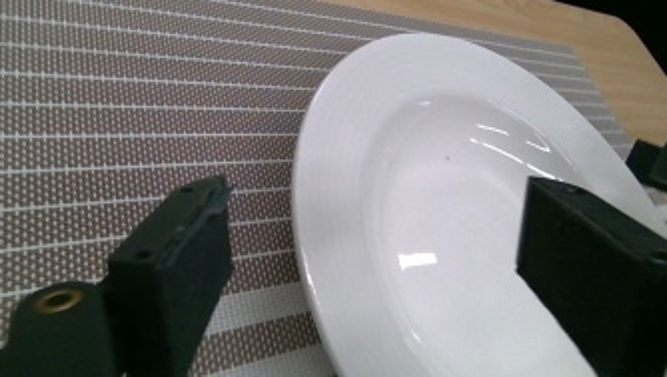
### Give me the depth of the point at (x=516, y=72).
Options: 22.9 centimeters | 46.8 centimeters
22.9 centimeters

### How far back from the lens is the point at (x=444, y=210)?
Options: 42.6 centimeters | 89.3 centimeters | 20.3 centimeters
20.3 centimeters

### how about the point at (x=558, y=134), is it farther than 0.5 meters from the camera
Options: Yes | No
No

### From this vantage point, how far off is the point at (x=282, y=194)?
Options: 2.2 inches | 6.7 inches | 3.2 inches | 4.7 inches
6.7 inches

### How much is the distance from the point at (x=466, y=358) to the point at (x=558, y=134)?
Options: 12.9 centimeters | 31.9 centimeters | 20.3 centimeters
12.9 centimeters

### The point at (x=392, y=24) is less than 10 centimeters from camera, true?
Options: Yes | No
No

